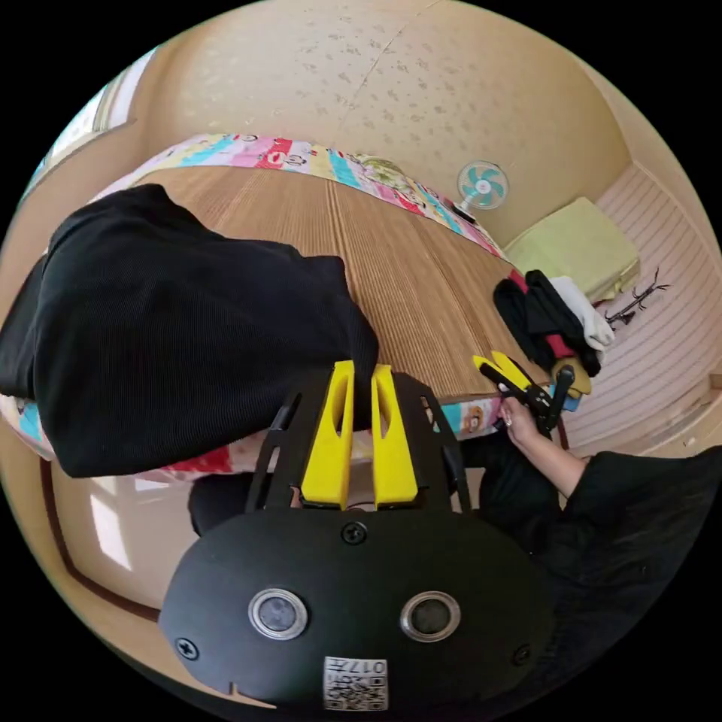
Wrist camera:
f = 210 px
distance camera the surface at (219, 459)
Give it in centimetres. Answer in JSON.
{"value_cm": 20}

distance camera the surface at (489, 256)
Give it in centimetres. Answer in JSON.
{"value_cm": 102}

distance camera the surface at (283, 216)
Give it in centimetres. Answer in JSON.
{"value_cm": 43}

distance camera the surface at (460, 303)
Give it in centimetres. Answer in JSON.
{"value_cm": 57}

distance camera the surface at (411, 358)
Give it in centimetres. Answer in JSON.
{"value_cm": 37}

distance camera the surface at (329, 221)
Give it in centimetres. Answer in JSON.
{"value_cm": 49}

Give the depth of the surface at (481, 332) relative to the camera. Give it in centimetres. Answer in JSON.
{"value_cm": 55}

